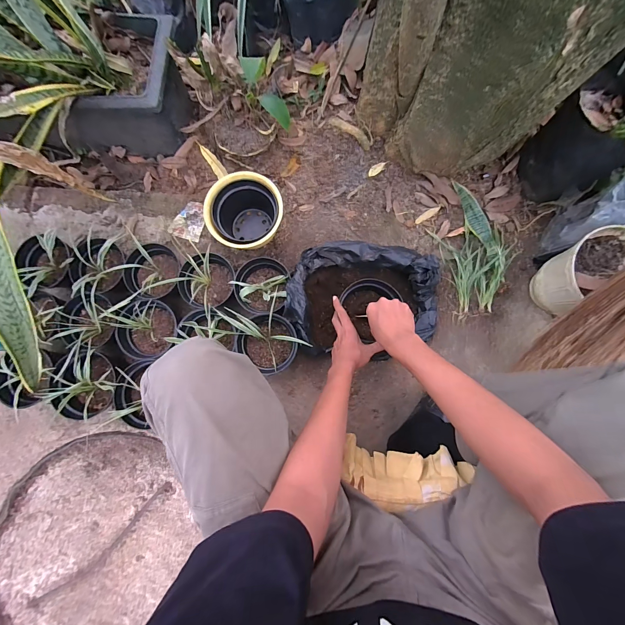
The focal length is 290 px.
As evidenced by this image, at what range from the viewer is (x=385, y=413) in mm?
729

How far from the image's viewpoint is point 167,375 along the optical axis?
351 mm

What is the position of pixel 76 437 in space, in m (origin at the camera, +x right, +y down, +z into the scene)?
(-0.593, 0.314, 0.731)

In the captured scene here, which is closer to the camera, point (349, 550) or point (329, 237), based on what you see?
point (349, 550)

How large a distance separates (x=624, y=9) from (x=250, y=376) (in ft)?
2.337

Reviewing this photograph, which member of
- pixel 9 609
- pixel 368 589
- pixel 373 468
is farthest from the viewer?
pixel 9 609

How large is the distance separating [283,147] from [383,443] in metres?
0.829

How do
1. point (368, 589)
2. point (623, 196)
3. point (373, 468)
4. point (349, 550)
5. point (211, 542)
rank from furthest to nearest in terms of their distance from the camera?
point (623, 196) > point (373, 468) > point (349, 550) > point (368, 589) > point (211, 542)

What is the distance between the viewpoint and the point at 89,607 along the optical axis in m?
0.704

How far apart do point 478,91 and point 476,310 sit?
467 mm

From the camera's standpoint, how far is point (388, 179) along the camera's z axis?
783mm

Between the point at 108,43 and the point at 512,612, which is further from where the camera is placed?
the point at 108,43

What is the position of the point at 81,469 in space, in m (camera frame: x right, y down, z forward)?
(-0.584, 0.397, 0.736)

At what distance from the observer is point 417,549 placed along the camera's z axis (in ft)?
1.313

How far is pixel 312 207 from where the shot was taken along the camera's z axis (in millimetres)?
790

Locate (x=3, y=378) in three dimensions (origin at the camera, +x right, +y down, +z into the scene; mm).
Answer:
(-699, 149, 658)

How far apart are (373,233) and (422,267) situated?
17.2 cm

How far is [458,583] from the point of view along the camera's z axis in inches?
14.46

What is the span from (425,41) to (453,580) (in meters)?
0.802

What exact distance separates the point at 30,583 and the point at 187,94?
1296 mm

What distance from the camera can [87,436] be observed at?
73.1 centimetres

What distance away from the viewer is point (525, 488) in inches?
12.14

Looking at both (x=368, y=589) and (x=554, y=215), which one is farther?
(x=554, y=215)
